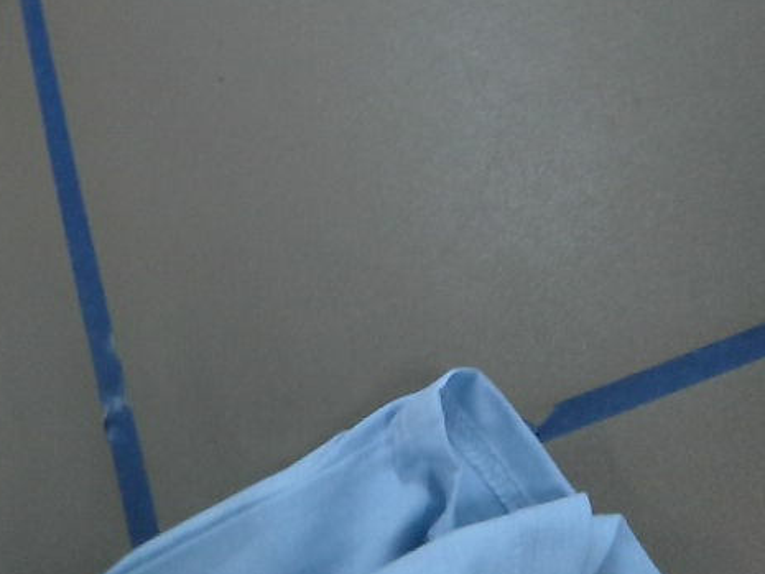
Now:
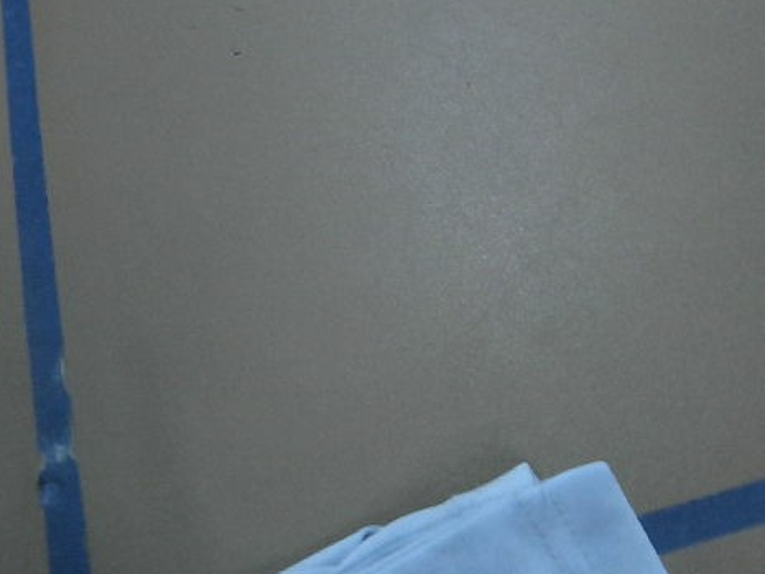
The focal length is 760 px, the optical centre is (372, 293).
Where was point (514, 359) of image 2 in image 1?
[453, 294]
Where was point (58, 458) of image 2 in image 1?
[116, 406]
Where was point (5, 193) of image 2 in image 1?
[55, 215]
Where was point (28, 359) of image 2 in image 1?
[87, 337]
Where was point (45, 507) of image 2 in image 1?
[110, 442]
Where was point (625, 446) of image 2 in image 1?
[542, 349]
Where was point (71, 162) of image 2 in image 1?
[102, 184]
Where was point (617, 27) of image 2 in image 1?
[528, 16]
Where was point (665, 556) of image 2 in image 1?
[574, 427]
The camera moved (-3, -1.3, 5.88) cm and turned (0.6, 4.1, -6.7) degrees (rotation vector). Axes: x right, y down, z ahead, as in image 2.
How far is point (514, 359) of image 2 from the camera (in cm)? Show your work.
Same point in image 1: (453, 294)
Lens distortion: small
Without the rotation = (453, 294) rotated by (-0.6, -4.1, 6.7) degrees = (397, 308)
Disparity in x = 397 - 514 = -117 px
Pixels from centre = 397 - 372 = 25 px
Depth = (focal length × move right - pixels from centre × move ahead) / disparity = (760 × (-3) - 25 × 5.88) / (-117) = (-2280 - 147) / (-117) = -2427 / (-117) = 20.7 cm
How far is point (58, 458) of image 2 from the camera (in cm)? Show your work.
Same point in image 1: (116, 406)
Lens distortion: small
Without the rotation = (116, 406) rotated by (-0.6, -4.1, 6.7) degrees = (41, 383)
Disparity in y = 383 - 458 = -75 px
Pixels from centre = 383 - 293 = 90 px
Depth = (focal length × move down - pixels from centre × move ahead) / disparity = (760 × (-1.3) - 90 × 5.88) / (-75) = (-988 - 529.2) / (-75) = -1517.2 / (-75) = 20.2 cm
